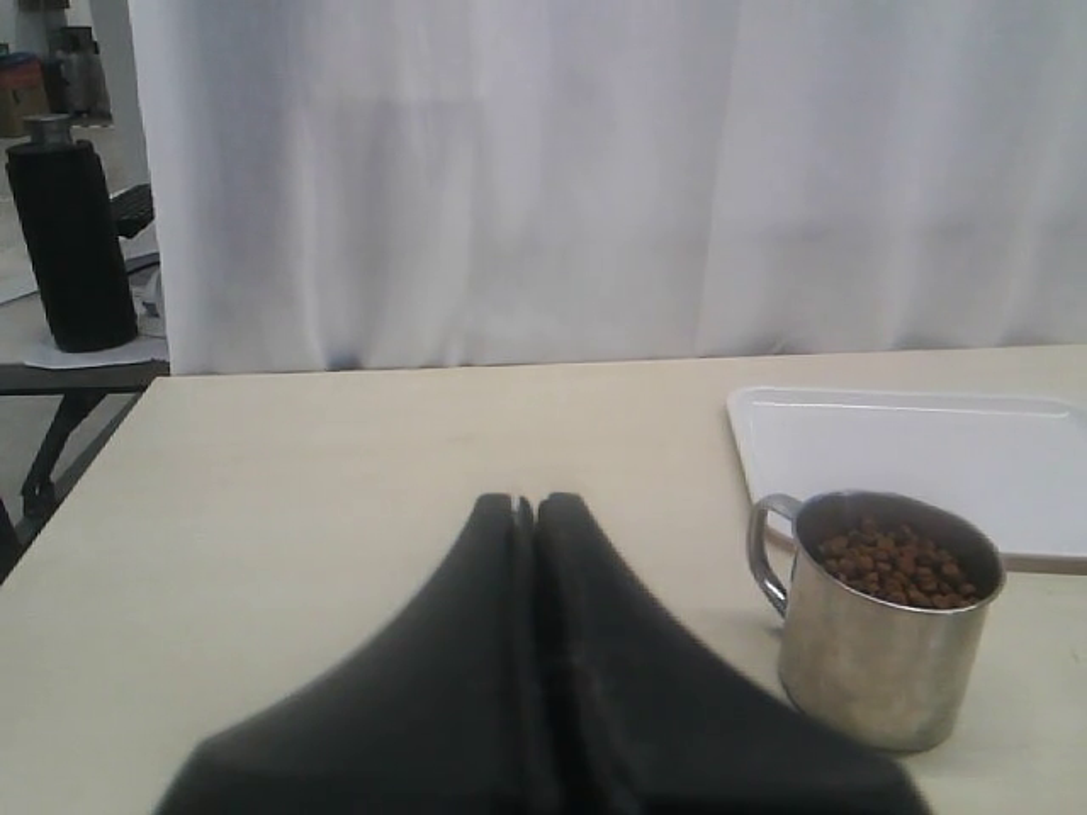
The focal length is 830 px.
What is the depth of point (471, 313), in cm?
68.6
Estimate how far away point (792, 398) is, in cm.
64.1
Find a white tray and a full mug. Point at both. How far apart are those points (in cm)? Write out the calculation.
White tray: pixel (918, 452), depth ≈ 57.4 cm
Full mug: pixel (889, 617), depth ≈ 32.0 cm
Gap across the image ≈ 13.0 cm
Depth gap = 57.4 - 32.0 = 25.4 cm
Straight-line distance = √(gap across the image² + depth gap²) = √(13.0² + 25.4²) = 28.5 cm
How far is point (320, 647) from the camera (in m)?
0.405
